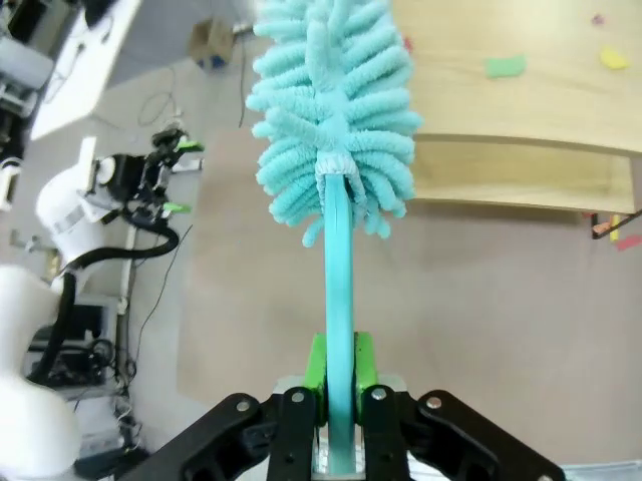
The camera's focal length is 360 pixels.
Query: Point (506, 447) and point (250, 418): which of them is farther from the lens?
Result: point (250, 418)
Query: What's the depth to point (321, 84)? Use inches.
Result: The depth is 4.5in.
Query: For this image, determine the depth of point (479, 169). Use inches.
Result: Approximately 16.5in.
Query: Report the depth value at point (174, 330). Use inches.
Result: Looks like 72.3in.
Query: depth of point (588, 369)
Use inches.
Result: Roughly 17.9in from the viewpoint.
